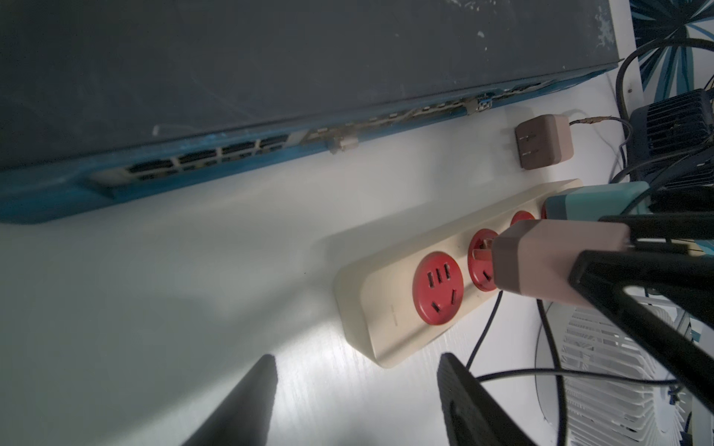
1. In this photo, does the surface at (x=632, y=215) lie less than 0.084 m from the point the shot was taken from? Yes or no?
No.
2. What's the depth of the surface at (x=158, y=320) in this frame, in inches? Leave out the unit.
4.0
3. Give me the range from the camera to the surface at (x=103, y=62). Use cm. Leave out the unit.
6.6
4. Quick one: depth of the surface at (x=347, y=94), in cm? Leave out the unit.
10.1
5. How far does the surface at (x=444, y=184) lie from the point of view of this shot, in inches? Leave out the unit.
7.3
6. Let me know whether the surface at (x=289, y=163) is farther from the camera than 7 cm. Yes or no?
Yes.
